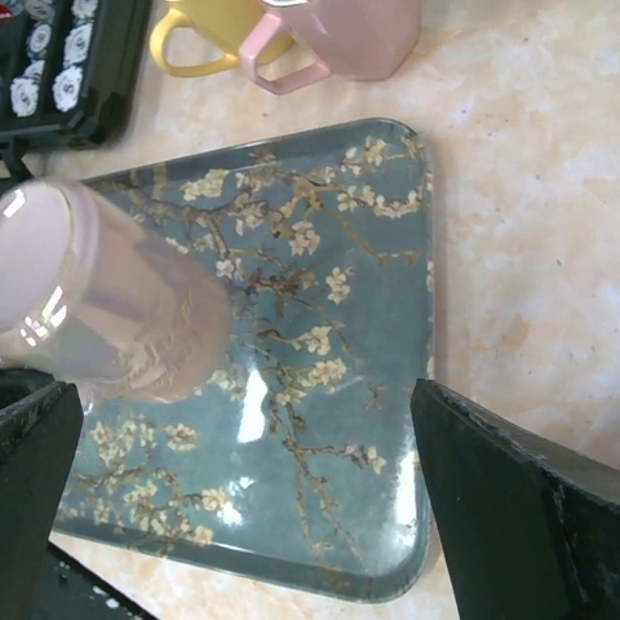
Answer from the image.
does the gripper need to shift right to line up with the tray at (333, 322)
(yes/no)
Yes
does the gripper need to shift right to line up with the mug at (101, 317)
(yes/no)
No
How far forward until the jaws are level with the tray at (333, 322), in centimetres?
16.0 cm
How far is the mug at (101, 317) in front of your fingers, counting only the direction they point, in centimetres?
6.7 cm
